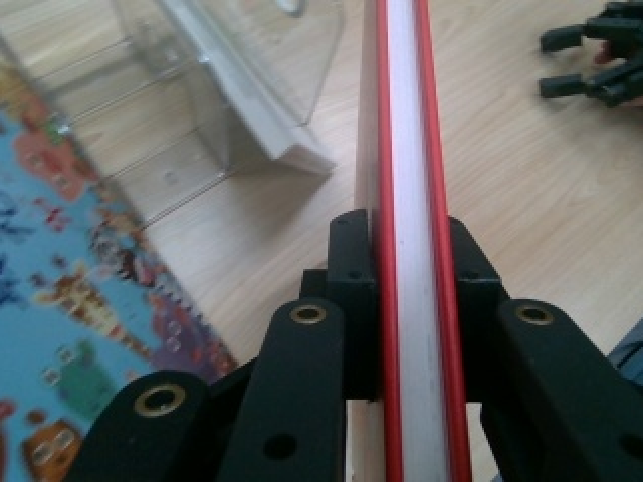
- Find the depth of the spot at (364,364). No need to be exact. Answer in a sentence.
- I'd say 0.09 meters.
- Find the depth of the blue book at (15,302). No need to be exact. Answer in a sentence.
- I'd say 0.19 meters.
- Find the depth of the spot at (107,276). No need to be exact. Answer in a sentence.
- I'd say 0.26 meters.
